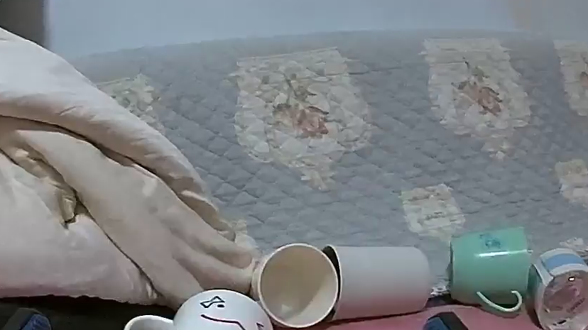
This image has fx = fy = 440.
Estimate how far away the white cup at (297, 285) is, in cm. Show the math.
Physical size ≈ 8.5 cm
Edges: (272, 252), (324, 320)
Apparent size = √((324 − 272)² + (320 − 252)²) = 86 px
Depth = focal length × physical size / apparent size = 440 × 8.5 / 86 = 43.5 cm
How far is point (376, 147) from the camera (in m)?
0.588
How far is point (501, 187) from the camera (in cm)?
56.3
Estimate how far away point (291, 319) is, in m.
0.409
